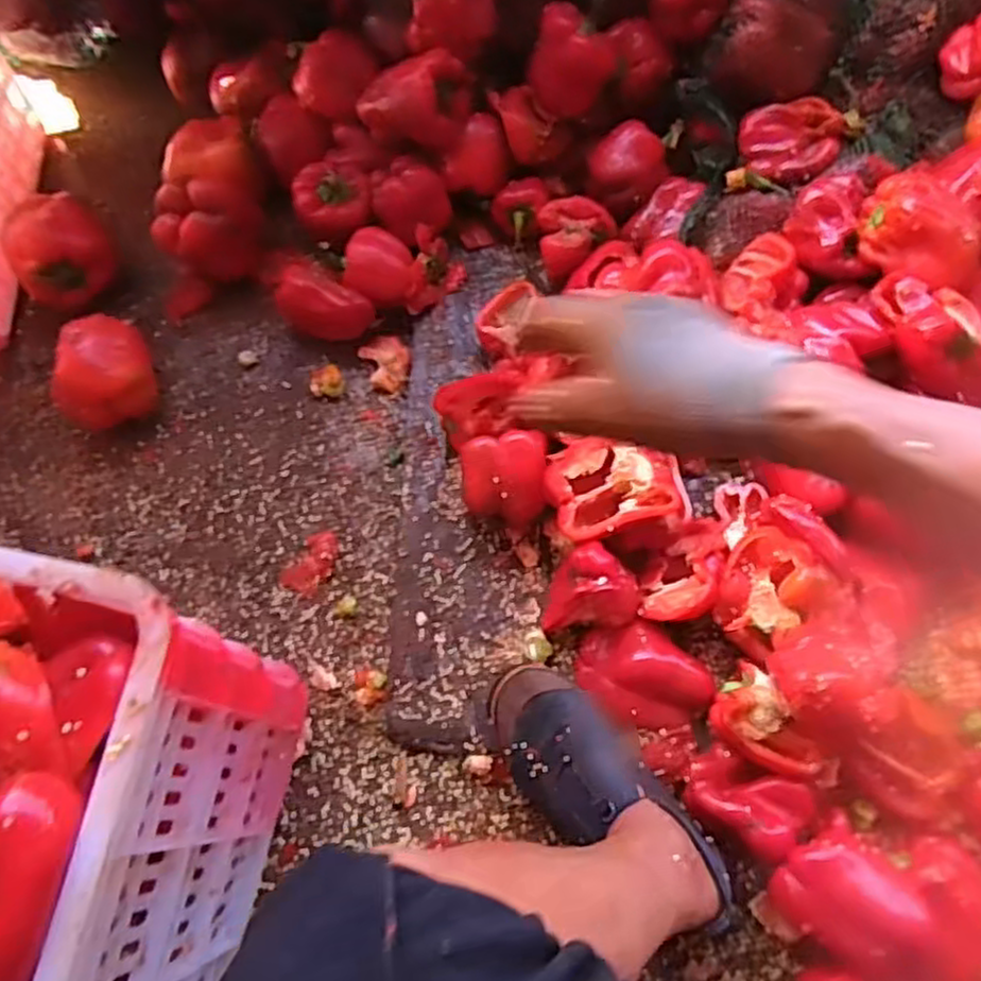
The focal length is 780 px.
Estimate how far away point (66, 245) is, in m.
0.79
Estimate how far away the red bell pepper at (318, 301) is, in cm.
79.1
